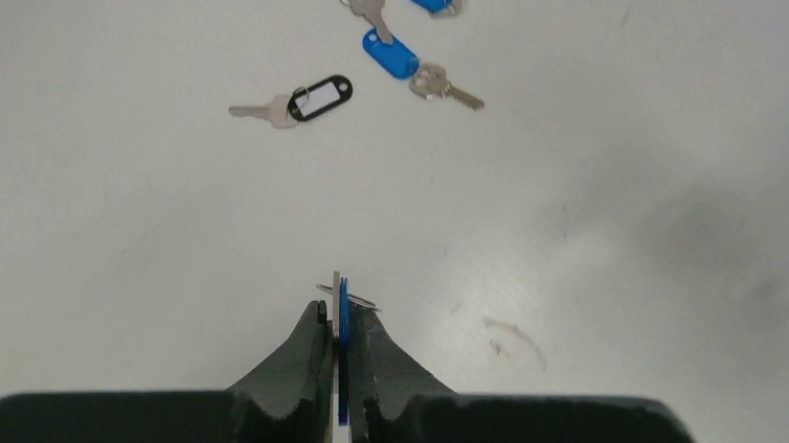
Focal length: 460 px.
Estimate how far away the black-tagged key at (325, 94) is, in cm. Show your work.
Physical size ≈ 4.8 cm
Edges: (289, 110), (351, 84)
Size in pixels = √((351 - 289)² + (110 - 84)²) = 67 px
Depth = focal length × physical size / size in pixels = 460 × 4.8 / 67 = 33.0 cm
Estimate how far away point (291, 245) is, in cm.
31.1
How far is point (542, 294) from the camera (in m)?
0.284
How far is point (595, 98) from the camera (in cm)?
29.9
